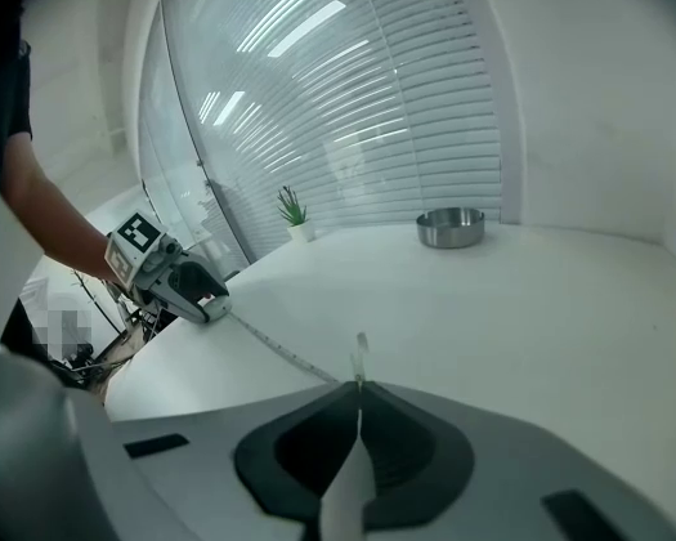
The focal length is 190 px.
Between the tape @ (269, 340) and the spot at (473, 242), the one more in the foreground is the tape @ (269, 340).
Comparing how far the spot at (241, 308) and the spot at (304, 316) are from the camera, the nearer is the spot at (304, 316).
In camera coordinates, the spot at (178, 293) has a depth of 10.0 inches.
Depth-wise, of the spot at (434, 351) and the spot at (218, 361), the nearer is the spot at (434, 351).
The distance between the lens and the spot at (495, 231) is 9.3 inches.
